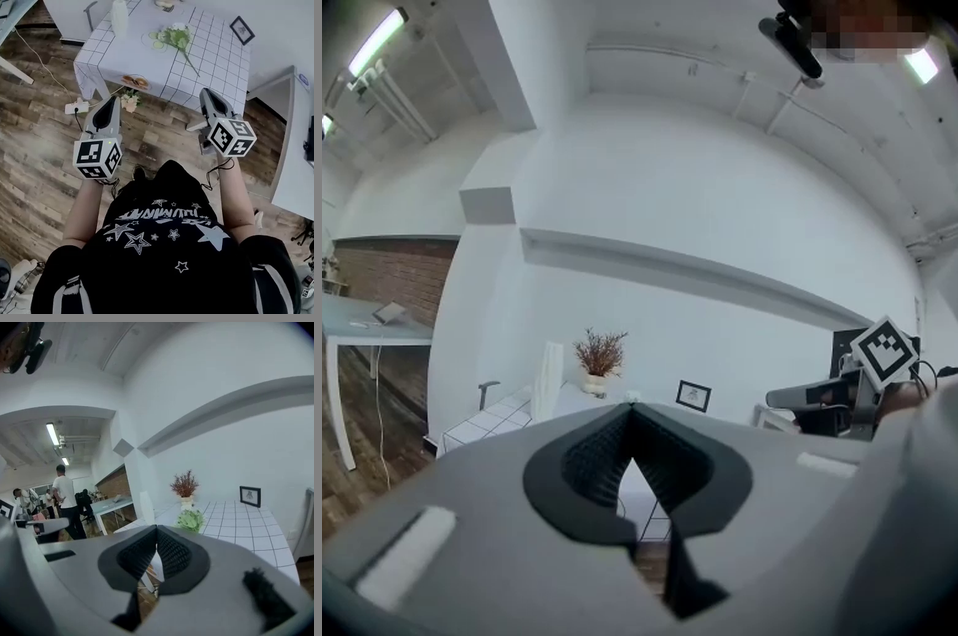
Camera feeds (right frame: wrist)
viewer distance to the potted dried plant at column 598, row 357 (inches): 29.0
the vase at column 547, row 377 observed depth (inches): 16.6
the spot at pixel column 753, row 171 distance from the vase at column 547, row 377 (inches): 66.9
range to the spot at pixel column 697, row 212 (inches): 37.1
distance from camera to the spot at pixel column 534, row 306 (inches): 38.7
